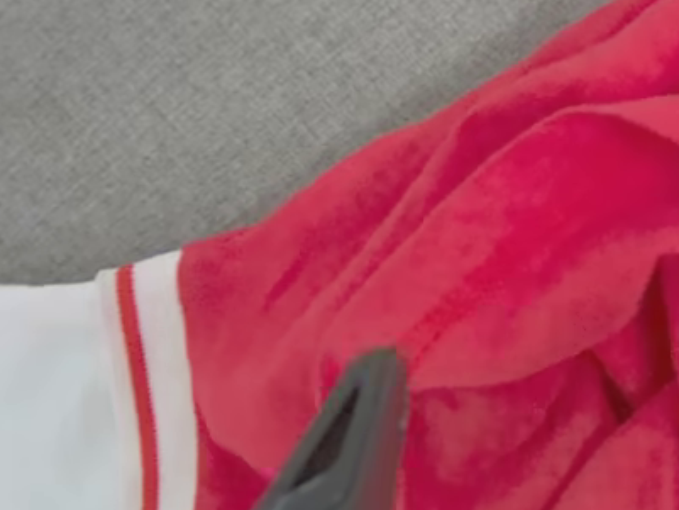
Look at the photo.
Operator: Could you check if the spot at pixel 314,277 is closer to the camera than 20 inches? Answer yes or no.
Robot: yes
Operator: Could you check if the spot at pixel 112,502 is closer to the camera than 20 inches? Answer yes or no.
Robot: yes
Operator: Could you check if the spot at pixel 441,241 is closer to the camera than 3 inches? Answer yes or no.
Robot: no
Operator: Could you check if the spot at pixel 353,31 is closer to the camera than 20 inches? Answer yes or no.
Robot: yes
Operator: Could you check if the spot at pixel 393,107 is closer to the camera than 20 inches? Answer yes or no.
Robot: yes
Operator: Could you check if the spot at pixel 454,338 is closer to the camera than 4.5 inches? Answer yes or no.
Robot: no
